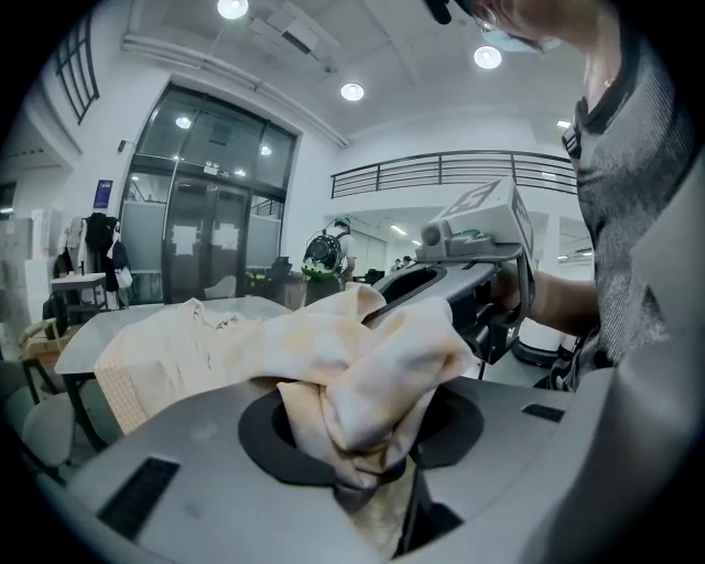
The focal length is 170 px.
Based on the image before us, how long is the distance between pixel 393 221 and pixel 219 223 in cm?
430.2

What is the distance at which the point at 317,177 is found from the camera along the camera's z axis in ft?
13.668

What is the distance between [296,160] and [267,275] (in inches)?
120.71

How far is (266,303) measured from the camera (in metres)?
1.088

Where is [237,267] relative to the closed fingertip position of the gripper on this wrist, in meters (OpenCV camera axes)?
(-2.667, -0.379, 3.117)

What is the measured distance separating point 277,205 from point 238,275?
1.994m

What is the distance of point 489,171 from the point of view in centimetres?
237.6

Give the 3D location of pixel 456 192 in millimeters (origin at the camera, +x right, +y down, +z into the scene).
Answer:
(1953, -1765, 2758)

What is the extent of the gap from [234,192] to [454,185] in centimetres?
456.0

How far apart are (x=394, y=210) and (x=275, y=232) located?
2.976 meters

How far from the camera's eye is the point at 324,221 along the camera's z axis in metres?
4.696

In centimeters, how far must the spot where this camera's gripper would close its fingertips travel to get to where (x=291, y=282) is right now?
346.0

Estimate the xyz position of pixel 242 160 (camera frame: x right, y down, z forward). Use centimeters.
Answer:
(-255.8, -272.8, 279.7)

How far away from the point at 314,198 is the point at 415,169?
2.712 meters

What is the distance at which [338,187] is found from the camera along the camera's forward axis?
4469 mm

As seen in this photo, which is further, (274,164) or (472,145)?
(274,164)

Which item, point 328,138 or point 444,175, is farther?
point 328,138

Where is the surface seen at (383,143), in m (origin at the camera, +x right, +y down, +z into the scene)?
(0.691, -3.582, 3.556)

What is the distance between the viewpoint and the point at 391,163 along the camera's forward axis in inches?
137.75

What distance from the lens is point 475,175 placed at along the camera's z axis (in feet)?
8.347

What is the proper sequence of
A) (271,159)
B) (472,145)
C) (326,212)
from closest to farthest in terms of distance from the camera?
(472,145)
(271,159)
(326,212)

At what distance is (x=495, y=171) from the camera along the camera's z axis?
2.314 metres

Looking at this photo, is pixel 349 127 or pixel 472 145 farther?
pixel 349 127

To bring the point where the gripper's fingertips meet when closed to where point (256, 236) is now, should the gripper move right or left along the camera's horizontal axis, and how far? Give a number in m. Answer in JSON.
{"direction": "left", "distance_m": 2.382}

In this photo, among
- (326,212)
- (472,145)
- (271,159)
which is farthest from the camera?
(326,212)

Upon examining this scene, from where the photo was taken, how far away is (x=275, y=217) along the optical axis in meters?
3.844
